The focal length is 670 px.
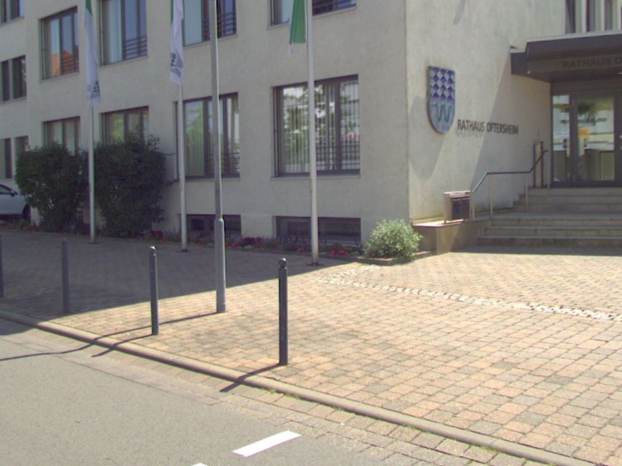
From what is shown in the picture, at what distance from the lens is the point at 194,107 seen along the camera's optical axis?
55.1 feet

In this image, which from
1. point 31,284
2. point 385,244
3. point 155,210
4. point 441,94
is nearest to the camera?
point 31,284

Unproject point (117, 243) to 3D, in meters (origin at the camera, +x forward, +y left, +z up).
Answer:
(15.97, 4.72, -0.24)

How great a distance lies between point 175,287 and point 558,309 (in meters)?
5.29

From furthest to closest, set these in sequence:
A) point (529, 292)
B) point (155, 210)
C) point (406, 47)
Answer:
1. point (155, 210)
2. point (406, 47)
3. point (529, 292)

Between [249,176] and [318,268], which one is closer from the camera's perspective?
[318,268]

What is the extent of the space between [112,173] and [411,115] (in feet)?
23.7

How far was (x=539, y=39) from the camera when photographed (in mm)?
14536

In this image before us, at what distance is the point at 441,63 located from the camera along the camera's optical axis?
44.0 ft

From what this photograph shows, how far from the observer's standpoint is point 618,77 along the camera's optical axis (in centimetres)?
1738

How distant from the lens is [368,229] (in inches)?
518

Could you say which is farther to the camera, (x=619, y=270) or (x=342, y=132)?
(x=342, y=132)

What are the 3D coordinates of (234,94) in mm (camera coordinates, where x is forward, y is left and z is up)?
(15198, 1764, 3114)

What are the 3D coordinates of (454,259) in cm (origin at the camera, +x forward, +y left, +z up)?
(1218, -252, -45)

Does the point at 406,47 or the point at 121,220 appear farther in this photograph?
the point at 121,220

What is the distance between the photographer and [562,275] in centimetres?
1023

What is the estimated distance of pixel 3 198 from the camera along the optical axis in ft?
71.6

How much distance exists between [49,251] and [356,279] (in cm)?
817

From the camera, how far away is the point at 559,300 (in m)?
8.48

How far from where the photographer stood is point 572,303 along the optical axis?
827 cm

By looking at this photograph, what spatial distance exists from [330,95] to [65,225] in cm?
896

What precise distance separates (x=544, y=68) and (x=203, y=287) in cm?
1024

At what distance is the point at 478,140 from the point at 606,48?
311cm
